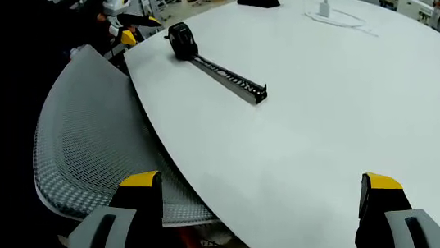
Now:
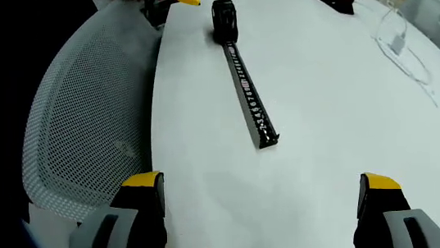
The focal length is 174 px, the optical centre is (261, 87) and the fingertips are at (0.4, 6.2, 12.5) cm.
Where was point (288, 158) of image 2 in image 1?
[280, 107]
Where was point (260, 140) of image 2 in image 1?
[255, 96]
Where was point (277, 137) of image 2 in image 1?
[265, 90]
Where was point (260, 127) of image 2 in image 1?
[249, 90]
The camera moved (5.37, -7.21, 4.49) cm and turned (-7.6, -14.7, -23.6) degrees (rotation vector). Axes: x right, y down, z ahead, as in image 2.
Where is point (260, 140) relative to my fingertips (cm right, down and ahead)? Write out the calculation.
Match in image 1: (255, 96)
Lens distortion: small
Corrected for the turn = (255, 96) rotated by (7.6, 14.7, 23.6) degrees = (301, 79)
Parallax in y = 79 - 140 = -61 px
Pixels from centre = 79 - 87 = -8 px
Depth = (focal length * move down - pixels from centre * move ahead) / parallax = (174 * (-7.21) - (-8) * 4.49) / (-61) = (-1254.54 - (-35.92)) / (-61) = -1218.62 / (-61) = 20.0 cm
Right of the camera = (x - centre x) * depth / focal length = (260 - 261) * 20.0 / 174 = -0.1 cm
Down from the camera = (y - centre y) * depth / focal length = (140 - 87) * 20.0 / 174 = 6.1 cm
Offset = (right, down, depth) - fingertips = (-0.1, 6.1, 20.0) - (0.4, 6.2, 12.5) = (-0.5, -0.1, 7.5) cm
Is that point where the fingertips would close? no
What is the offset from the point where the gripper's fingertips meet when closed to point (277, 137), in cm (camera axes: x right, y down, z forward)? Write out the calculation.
Match in image 1: (265, 90)
Lens distortion: small
Corrected for the turn = (265, 90) rotated by (7.6, 14.7, 23.6) degrees = (313, 78)
Parallax in y = 78 - 137 = -59 px
Pixels from centre = 78 - 87 = -9 px
Depth = (focal length * move down - pixels from centre * move ahead) / parallax = (174 * (-7.21) - (-9) * 4.49) / (-59) = (-1254.54 - (-40.41)) / (-59) = -1214.13 / (-59) = 20.6 cm
Right of the camera ≈ 1.9 cm
Down from the camera ≈ 6.1 cm
Offset = (right, down, depth) - fingertips = (1.9, 6.1, 20.6) - (0.4, 6.2, 12.5) = (1.5, -0.1, 8.1) cm
Is that point where the fingertips would close? no
